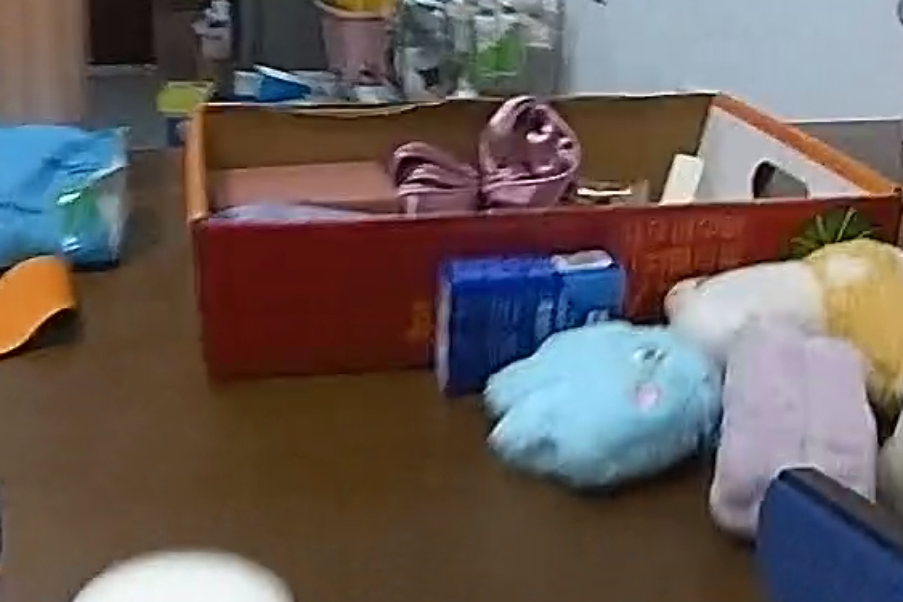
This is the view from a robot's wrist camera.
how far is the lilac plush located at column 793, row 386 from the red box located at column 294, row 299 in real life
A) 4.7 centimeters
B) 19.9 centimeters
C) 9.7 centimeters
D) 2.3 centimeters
B

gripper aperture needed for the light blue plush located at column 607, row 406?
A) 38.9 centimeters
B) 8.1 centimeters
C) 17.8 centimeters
B

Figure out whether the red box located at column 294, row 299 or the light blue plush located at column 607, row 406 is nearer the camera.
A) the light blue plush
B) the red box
A

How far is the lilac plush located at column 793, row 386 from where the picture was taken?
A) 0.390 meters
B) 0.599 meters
A

